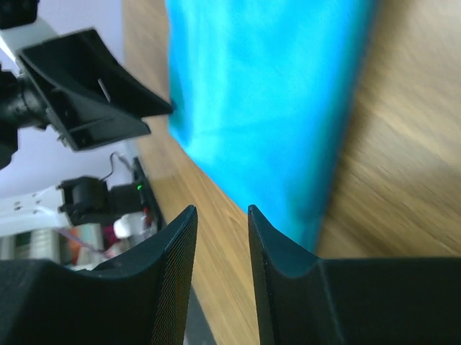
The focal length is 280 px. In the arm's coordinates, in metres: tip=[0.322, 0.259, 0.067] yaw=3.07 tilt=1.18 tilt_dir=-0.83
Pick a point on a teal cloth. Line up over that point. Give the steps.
Teal cloth: at (263, 71)
Spot straight below the gripper: (282, 199)
Gap right in the image ≈ -0.014 m
Gap up in the image ≈ 0.075 m
Image right, in the arm's axes = (cos(yaw), sin(yaw)) = (cos(3.07), sin(3.07)) = (-0.997, 0.072)
Image up, in the arm's axes = (-sin(yaw), cos(yaw)) = (-0.072, -0.997)
Move = gap right * image right + gap up * image up = -0.014 * (-0.997, 0.072) + 0.075 * (-0.072, -0.997) = (0.009, -0.076) m
Goal = tip + move = (0.322, 0.259) + (0.009, -0.076) = (0.331, 0.183) m
Distance to move = sqrt(0.009^2 + (-0.076)^2) = 0.077 m
Lined up before moving (within 0.02 m)? 0.077 >= 0.02, so no
